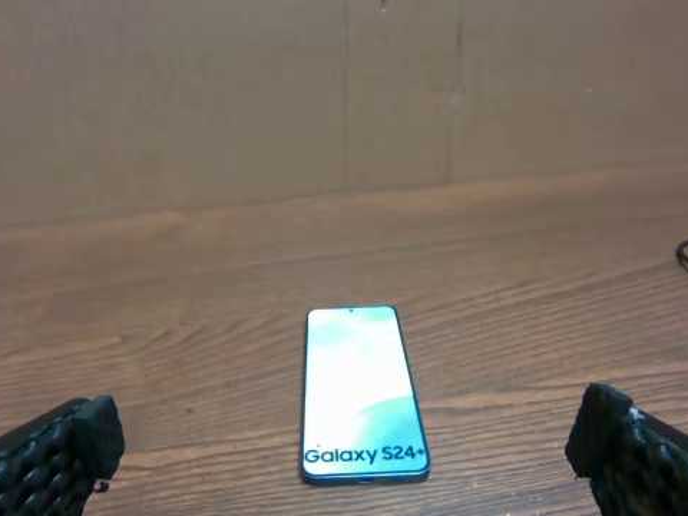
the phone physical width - 8 cm
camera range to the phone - 32 cm
